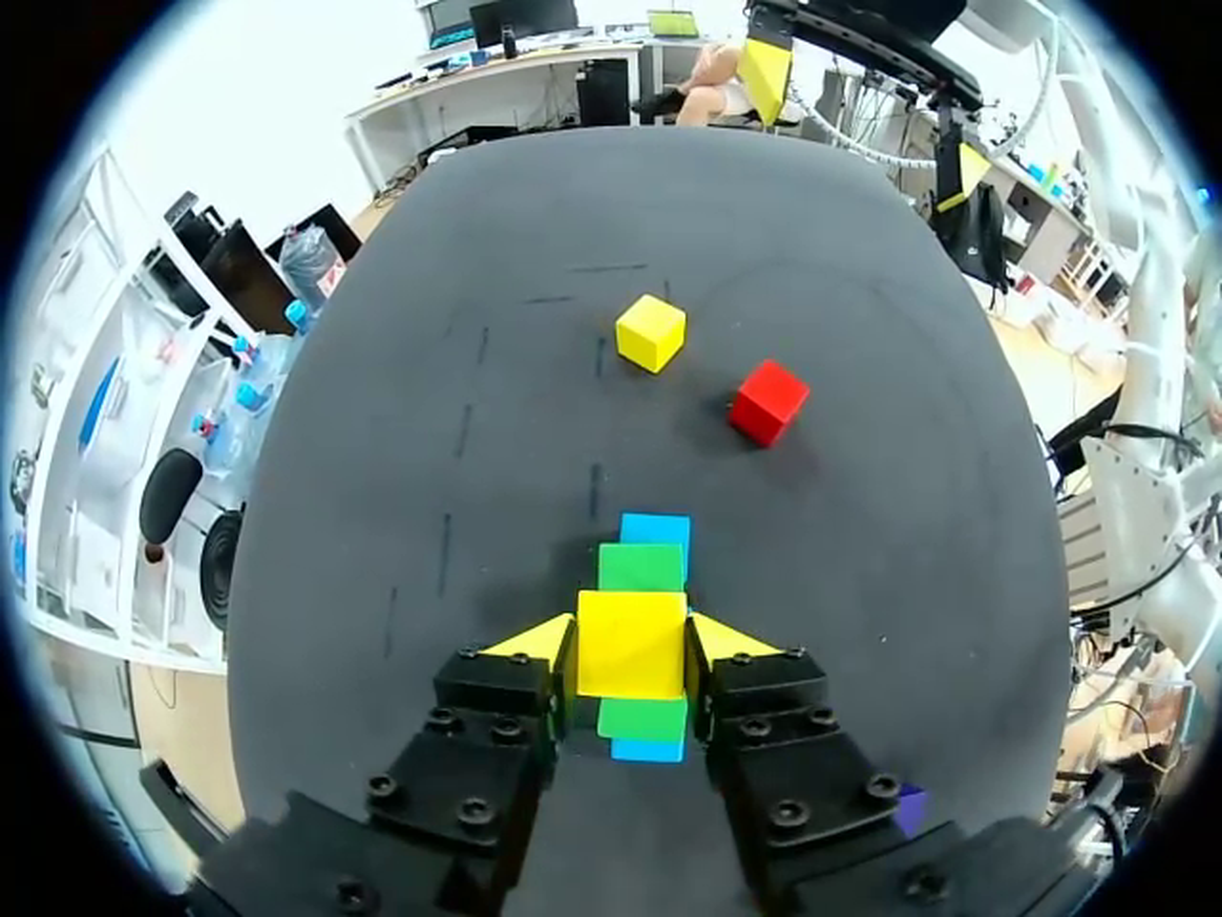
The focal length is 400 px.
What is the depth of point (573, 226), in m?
0.32
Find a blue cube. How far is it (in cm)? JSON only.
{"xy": [638, 526], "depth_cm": 17.8}
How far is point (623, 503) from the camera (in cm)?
21.4
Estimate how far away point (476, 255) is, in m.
0.31
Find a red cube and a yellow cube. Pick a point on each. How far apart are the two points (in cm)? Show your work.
Red cube: pixel (770, 400), depth: about 20.1 cm
Yellow cube: pixel (652, 329), depth: about 22.2 cm
Difference in the image plane: about 7.5 cm
Depth difference = 22.2 - 20.1 = 2.1 cm
Distance = sqrt(difference in the image plane^2 + depth difference^2) = sqrt(7.5^2 + 2.1^2) = 7.8 cm
